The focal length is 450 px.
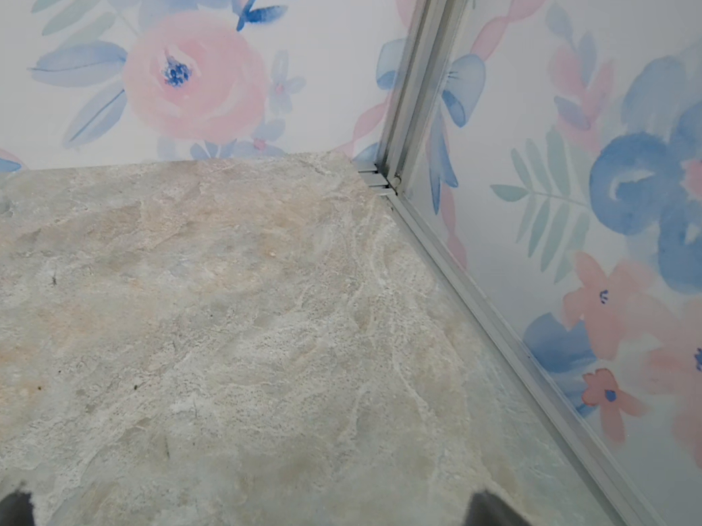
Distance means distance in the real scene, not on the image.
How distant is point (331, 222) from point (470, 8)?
9.03 inches

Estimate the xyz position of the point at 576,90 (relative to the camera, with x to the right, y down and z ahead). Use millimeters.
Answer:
(158, -118, 374)

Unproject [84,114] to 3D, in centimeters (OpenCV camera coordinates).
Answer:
(-26.4, -13.9, 40.5)

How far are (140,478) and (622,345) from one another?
13.07 inches

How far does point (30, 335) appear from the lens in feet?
0.90

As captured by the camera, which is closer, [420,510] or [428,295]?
[420,510]

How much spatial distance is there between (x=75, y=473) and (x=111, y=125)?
1.066ft

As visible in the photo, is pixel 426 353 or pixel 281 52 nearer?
pixel 426 353

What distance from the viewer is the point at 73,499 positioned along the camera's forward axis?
217 millimetres

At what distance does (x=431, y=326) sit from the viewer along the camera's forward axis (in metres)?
0.37

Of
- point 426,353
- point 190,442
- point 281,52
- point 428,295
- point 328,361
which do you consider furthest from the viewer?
point 281,52

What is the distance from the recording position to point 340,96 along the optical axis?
20.03 inches

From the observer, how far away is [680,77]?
12.41 inches

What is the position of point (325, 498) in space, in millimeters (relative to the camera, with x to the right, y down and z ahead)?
(-17, 122, 255)

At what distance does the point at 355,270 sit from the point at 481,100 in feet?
0.66

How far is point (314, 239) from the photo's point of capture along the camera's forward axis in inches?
16.21

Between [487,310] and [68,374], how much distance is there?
35.5 centimetres

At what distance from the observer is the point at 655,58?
326 millimetres

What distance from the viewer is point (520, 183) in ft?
1.41

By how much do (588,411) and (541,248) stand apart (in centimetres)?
12.2

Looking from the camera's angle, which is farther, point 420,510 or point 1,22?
point 1,22

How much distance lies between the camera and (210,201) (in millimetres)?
421

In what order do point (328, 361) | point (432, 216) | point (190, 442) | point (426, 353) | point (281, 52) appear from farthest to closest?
point (432, 216), point (281, 52), point (426, 353), point (328, 361), point (190, 442)
